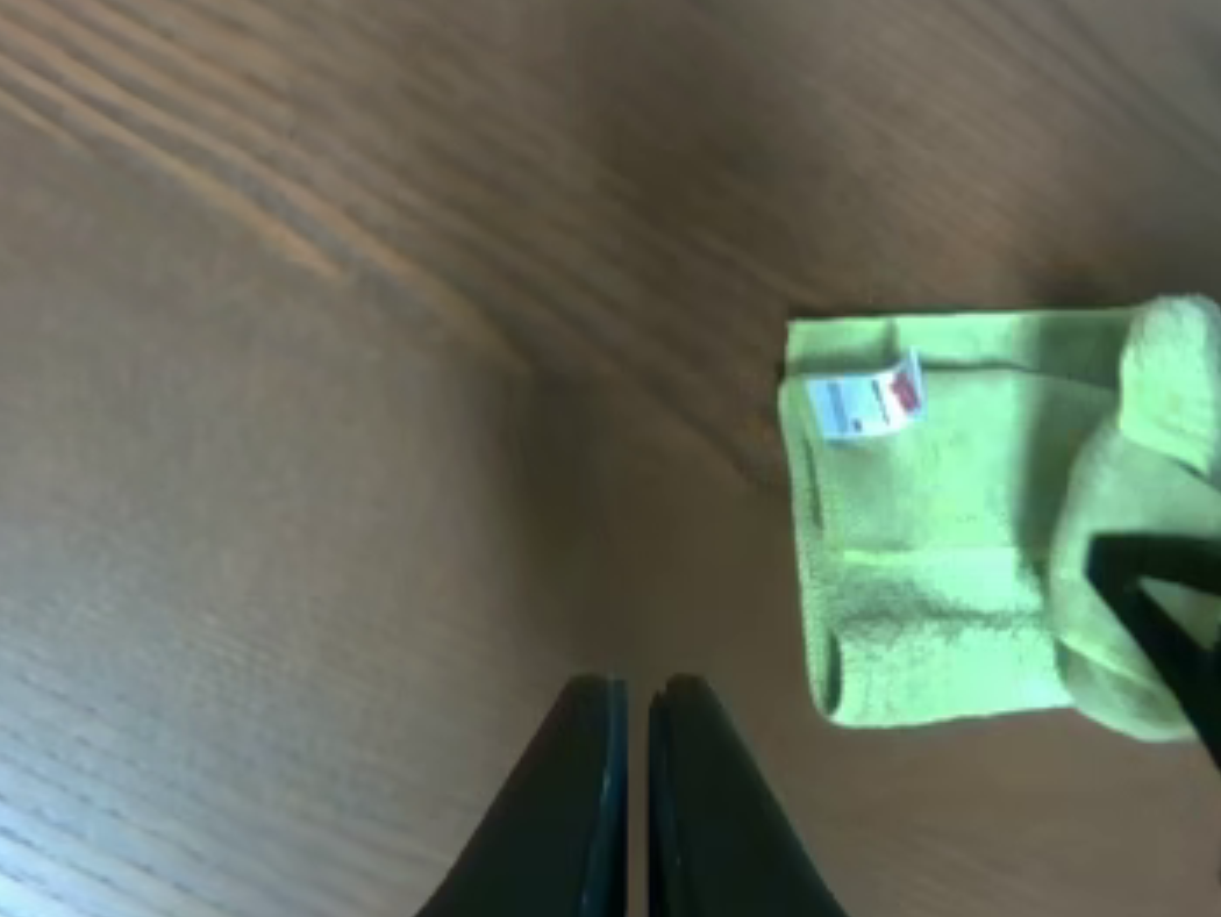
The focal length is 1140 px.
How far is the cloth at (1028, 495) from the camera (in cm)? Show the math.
Actual size ≈ 12.8 cm
Edges: (1017, 314), (1042, 704)
Size in the image = sqrt((1042 - 1017)^2 + (704 - 314)^2) = 391 px
Depth = focal length * actual size / size in the image = 1140 * 12.8 / 391 = 37.3 cm
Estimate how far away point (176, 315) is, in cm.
30.9
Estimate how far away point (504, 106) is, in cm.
35.2
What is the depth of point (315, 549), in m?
0.308
